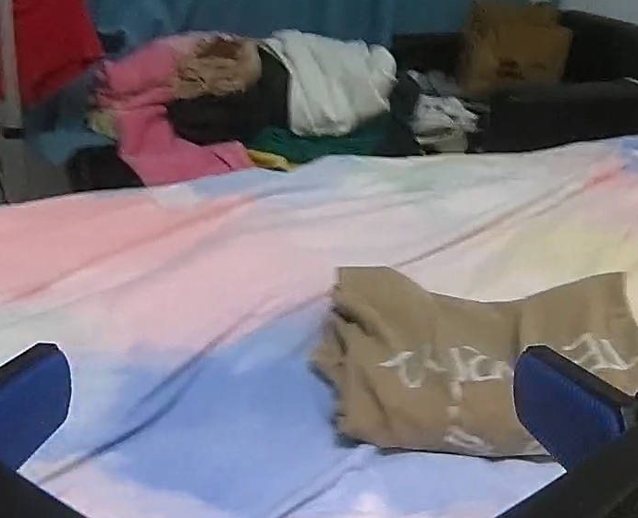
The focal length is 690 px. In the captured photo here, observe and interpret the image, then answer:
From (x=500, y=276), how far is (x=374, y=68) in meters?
0.975

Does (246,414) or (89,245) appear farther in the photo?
(89,245)

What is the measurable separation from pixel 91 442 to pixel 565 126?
137.7 cm

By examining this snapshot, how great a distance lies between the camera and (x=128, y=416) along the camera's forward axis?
1.975 ft

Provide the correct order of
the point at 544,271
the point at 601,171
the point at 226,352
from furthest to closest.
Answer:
the point at 601,171 > the point at 544,271 > the point at 226,352

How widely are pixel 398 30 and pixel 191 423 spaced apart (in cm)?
188.0

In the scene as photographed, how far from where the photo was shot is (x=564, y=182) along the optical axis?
3.635 ft

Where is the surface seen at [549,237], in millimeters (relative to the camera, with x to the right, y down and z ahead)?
(321, -25, 949)

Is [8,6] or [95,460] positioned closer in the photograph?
[95,460]

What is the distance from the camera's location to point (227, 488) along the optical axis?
0.537 metres

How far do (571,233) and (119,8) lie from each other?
139.6 centimetres

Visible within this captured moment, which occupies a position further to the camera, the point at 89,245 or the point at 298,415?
the point at 89,245

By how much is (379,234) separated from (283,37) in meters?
0.963

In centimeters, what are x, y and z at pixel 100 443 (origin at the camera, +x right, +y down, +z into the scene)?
(-18.3, 16.0, 56.6)

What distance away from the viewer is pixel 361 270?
2.396 ft

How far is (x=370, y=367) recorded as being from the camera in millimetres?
615

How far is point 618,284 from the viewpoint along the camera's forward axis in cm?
71.6

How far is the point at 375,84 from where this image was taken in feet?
5.392

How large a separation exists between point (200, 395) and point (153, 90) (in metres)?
1.267

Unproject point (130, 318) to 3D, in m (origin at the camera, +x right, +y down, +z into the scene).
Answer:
(-0.199, 0.065, 0.733)

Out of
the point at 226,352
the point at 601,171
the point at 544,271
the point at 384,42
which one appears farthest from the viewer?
the point at 384,42

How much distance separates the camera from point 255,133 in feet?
5.407

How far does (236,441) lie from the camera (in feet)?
1.926
